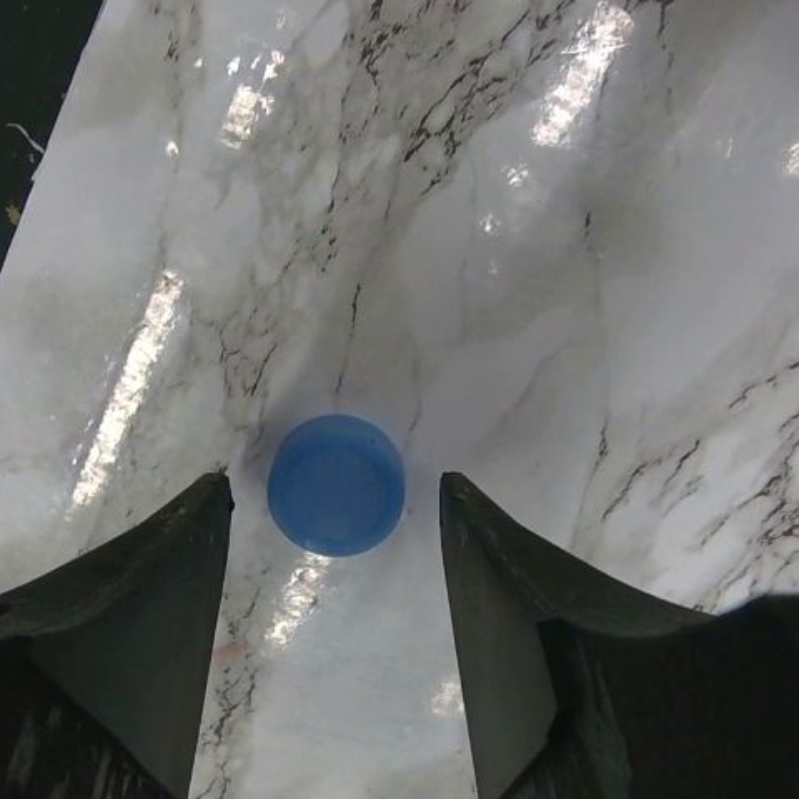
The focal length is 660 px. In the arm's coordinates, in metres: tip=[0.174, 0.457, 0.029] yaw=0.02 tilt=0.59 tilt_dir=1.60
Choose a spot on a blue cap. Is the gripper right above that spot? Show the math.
Blue cap: pixel (338, 478)
Spot straight below the gripper: (332, 487)
Error right in the picture ≈ 0.001 m
Error up in the picture ≈ 0.002 m
Picture right, in the arm's axes = (cos(yaw), sin(yaw)) = (cos(0.02), sin(0.02)) = (1.000, 0.020)
Picture up, in the arm's axes = (-sin(yaw), cos(yaw)) = (-0.020, 1.000)
Move = error right * picture right + error up * picture up = 0.001 * (1.000, 0.020) + 0.002 * (-0.020, 1.000) = (0.001, 0.002) m
New position = tip + move = (0.174, 0.457) + (0.001, 0.002) = (0.175, 0.459) m
Length of the move = sqrt(0.001^2 + 0.002^2) = 0.002 m
Lined up (within 0.02 m)? 0.002 < 0.02, so yes
